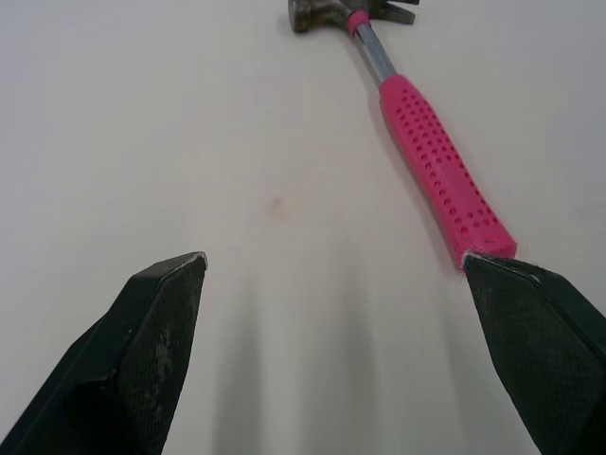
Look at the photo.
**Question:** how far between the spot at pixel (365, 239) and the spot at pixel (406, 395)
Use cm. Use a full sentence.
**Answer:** The distance separating the spot at pixel (365, 239) and the spot at pixel (406, 395) is roughly 6.2 centimetres.

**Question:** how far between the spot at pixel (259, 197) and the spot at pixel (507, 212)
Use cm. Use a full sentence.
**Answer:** The distance separating the spot at pixel (259, 197) and the spot at pixel (507, 212) is roughly 11.1 centimetres.

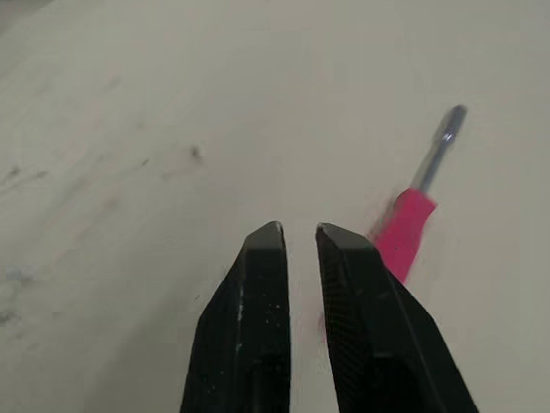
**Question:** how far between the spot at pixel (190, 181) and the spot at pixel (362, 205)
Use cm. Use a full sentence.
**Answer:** The distance separating the spot at pixel (190, 181) and the spot at pixel (362, 205) is roughly 8.9 centimetres.

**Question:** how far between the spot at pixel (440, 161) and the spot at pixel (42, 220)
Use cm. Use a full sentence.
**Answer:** The distance separating the spot at pixel (440, 161) and the spot at pixel (42, 220) is roughly 21.0 centimetres.

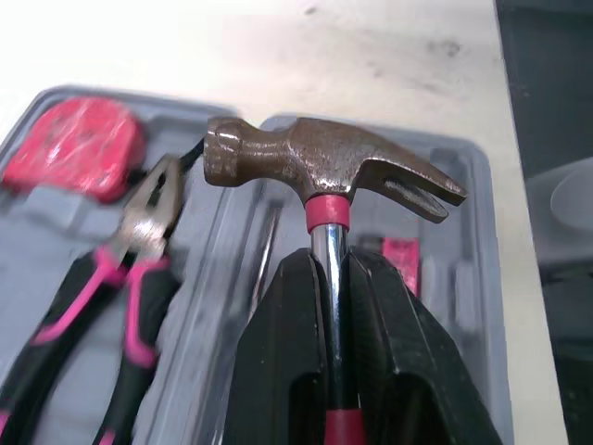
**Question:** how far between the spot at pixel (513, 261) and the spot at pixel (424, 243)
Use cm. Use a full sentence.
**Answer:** The distance separating the spot at pixel (513, 261) and the spot at pixel (424, 243) is roughly 5.1 centimetres.

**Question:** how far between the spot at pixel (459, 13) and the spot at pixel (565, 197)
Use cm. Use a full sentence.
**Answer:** The distance separating the spot at pixel (459, 13) and the spot at pixel (565, 197) is roughly 16.5 centimetres.

